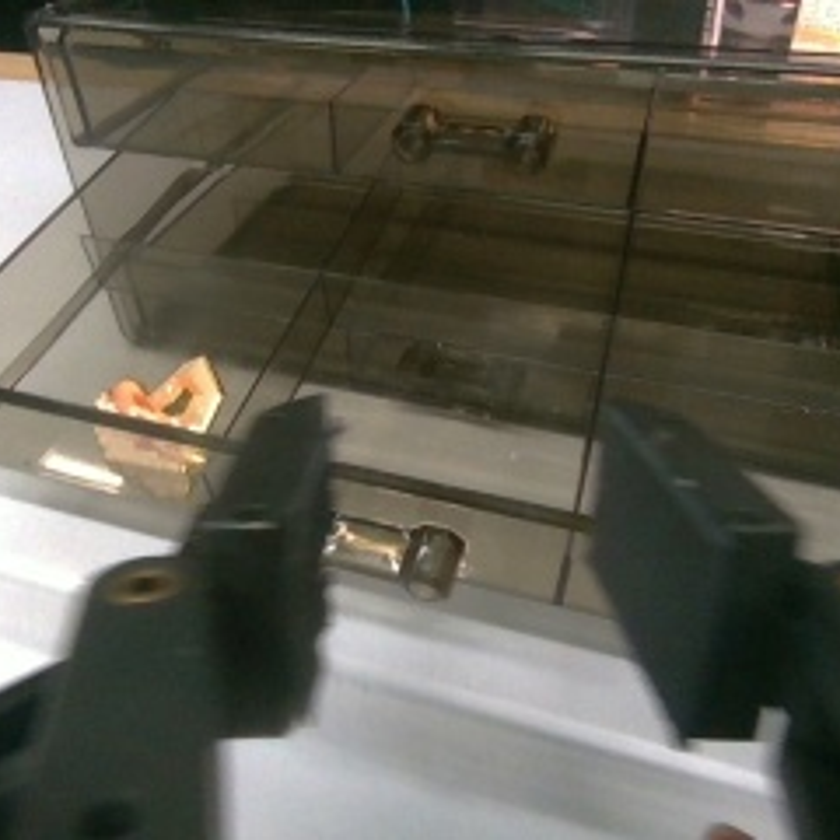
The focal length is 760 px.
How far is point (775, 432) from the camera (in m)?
0.196
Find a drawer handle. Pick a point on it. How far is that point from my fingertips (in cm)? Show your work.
Where the fingertips would meet: pixel (447, 463), depth: about 11.2 cm
Drawer handle: pixel (519, 141), depth: about 16.6 cm
Forward = object depth - fingertip depth = 16.6 - 11.2 = 5.4 cm
Right of the fingertips: about 2.0 cm
Down from the fingertips: about -6.7 cm
Distance = sqrt(forward^2 + right^2 + down^2) = sqrt(5.4^2 + 2.0^2 + (-6.7)^2) = 8.8 cm
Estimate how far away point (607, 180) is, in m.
0.169
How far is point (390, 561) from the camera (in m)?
0.138
